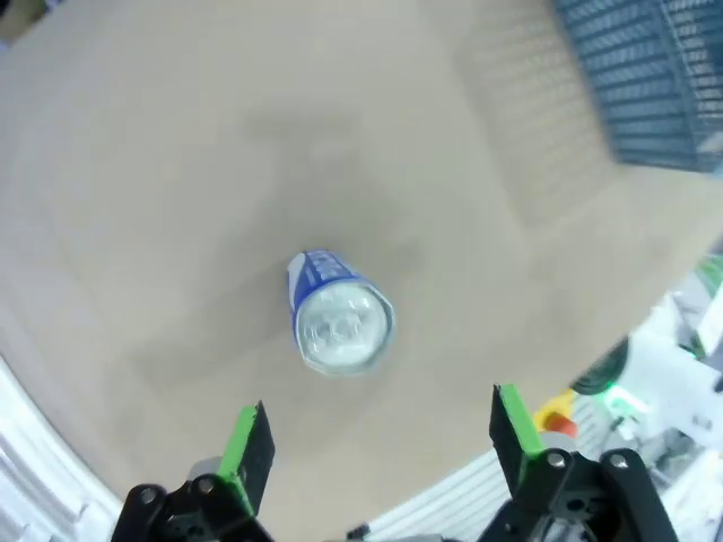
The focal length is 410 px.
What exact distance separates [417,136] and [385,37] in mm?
88

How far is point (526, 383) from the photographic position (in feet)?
1.340

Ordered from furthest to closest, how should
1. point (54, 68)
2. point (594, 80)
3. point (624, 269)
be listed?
1. point (624, 269)
2. point (594, 80)
3. point (54, 68)

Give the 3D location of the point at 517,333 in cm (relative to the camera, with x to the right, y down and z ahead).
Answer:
(14.8, 4.2, 38.9)

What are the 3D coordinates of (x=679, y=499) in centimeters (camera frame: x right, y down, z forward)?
(71.5, 48.0, 65.7)

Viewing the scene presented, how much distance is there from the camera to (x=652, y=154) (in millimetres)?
311

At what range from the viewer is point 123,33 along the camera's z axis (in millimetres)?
238

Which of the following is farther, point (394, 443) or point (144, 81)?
point (394, 443)

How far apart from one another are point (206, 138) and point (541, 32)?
32.2 cm

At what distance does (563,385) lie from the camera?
0.424 meters

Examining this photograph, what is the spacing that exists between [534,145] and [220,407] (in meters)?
0.372

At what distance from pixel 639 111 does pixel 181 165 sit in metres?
0.403

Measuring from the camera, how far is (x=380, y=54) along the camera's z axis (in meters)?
0.292

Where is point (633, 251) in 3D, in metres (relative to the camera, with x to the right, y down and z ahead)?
(0.306, -0.047, 0.406)

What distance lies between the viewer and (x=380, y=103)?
30.3 cm

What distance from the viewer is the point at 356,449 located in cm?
37.6

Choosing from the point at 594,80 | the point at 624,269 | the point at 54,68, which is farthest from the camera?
the point at 624,269

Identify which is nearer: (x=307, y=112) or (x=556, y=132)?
(x=307, y=112)

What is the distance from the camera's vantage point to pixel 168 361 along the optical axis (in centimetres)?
31.4

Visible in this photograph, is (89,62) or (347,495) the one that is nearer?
(89,62)

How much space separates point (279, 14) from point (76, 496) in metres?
0.493

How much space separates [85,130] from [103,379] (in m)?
0.212

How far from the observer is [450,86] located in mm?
312
